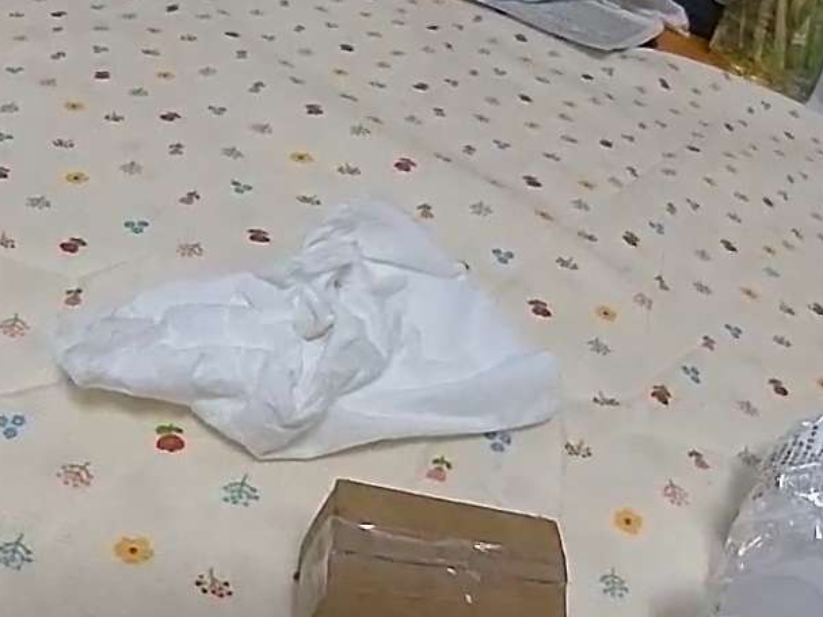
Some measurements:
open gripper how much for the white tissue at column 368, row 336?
Around 4.9cm across.
